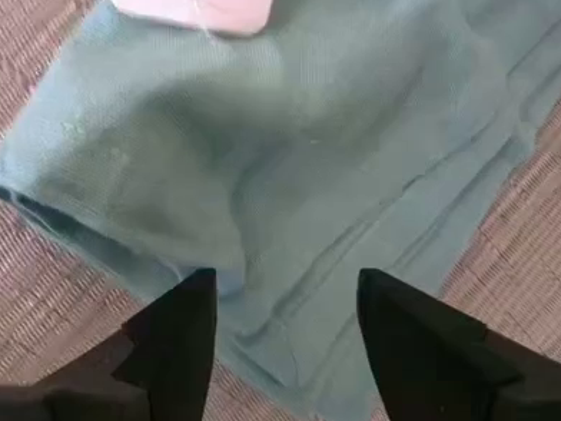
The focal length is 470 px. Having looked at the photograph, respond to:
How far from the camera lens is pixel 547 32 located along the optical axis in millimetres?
170

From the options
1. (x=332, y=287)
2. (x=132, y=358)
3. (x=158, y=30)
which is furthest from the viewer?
(x=332, y=287)

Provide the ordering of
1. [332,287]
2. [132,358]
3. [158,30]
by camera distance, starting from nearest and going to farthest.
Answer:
[132,358], [158,30], [332,287]

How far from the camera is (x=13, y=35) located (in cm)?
11.8

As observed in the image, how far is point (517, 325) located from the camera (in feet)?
0.662

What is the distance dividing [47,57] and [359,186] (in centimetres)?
10.0

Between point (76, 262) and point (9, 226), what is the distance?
0.021 m

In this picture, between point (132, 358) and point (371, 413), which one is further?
point (371, 413)

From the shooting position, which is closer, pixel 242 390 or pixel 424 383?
pixel 424 383

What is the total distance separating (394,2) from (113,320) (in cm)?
12.6

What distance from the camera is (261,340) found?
0.146 metres

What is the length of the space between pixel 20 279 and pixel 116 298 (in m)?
0.028

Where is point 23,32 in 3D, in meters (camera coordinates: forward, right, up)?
(0.119, -0.069, 0.048)

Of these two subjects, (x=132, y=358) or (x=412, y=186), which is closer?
(x=132, y=358)

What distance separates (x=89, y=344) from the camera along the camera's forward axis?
136 mm

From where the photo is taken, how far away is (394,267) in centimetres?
16.0

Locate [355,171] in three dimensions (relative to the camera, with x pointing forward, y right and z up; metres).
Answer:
(0.150, 0.024, 0.013)

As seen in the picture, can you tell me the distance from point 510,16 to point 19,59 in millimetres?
158

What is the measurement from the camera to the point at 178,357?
6.9cm

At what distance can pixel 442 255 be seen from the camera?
0.553 ft

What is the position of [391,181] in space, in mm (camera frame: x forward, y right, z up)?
(156, 36, 10)

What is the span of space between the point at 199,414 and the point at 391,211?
0.095m

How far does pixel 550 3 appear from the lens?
0.168 metres
